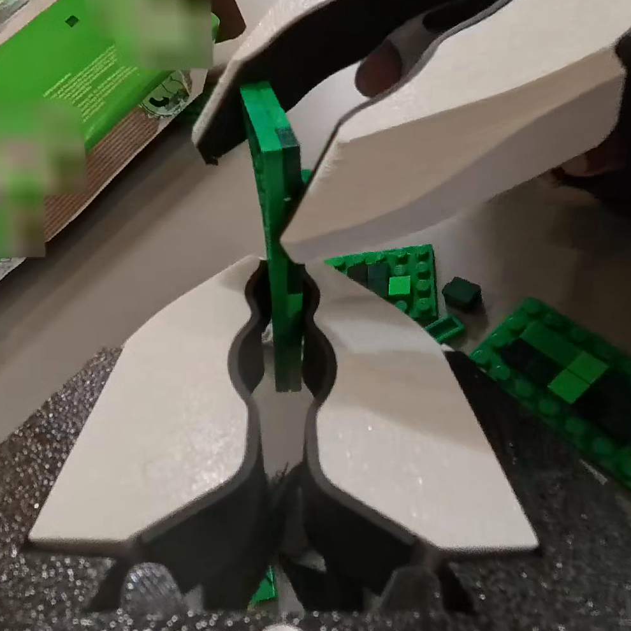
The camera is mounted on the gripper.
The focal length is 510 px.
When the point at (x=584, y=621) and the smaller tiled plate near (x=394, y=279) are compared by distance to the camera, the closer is the point at (x=584, y=621).
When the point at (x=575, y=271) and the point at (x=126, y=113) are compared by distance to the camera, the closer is the point at (x=575, y=271).
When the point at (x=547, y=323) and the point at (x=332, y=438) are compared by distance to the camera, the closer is the point at (x=332, y=438).
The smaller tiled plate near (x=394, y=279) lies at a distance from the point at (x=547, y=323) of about 5.3 cm.
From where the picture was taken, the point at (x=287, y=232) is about 8.9 cm away.
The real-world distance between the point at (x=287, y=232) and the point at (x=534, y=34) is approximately 4.8 cm.
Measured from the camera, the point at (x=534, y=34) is 8.0 cm away.
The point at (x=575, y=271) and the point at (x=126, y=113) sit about 22.0 cm from each other.
